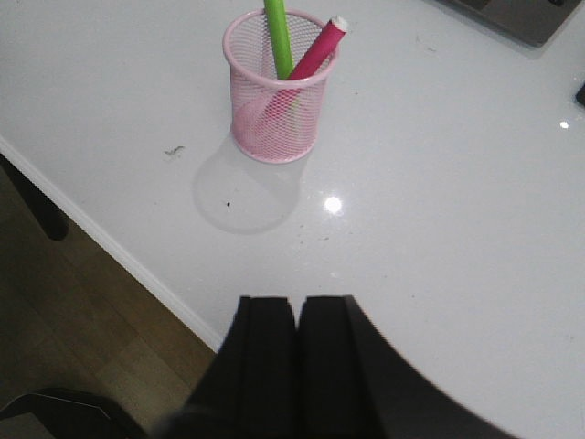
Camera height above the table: 33.1 centimetres
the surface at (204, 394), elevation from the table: 24.6 centimetres
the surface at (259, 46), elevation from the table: 7.3 centimetres
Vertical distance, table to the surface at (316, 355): 23.9 centimetres
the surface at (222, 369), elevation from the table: 24.2 centimetres
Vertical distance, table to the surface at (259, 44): 7.5 centimetres
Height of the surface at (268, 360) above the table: 24.1 centimetres
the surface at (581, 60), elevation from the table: 0.0 centimetres
